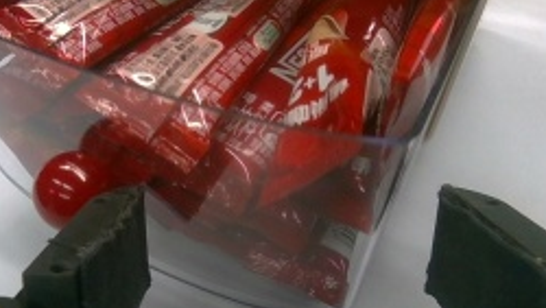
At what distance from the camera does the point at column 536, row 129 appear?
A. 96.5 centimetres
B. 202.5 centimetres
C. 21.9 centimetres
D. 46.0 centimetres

C. 21.9 centimetres

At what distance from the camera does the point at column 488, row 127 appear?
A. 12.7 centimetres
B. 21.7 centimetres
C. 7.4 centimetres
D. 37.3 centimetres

B. 21.7 centimetres

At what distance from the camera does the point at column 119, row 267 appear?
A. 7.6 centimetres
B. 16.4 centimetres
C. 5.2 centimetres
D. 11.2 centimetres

A. 7.6 centimetres

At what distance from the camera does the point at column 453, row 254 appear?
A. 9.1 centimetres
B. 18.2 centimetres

A. 9.1 centimetres

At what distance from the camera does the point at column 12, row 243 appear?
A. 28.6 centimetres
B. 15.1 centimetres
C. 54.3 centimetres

B. 15.1 centimetres

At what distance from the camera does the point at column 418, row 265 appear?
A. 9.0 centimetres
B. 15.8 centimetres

B. 15.8 centimetres

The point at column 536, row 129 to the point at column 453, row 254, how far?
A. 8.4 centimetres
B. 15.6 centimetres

B. 15.6 centimetres

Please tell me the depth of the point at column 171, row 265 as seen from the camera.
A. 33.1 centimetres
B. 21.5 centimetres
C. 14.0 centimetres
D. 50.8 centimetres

C. 14.0 centimetres

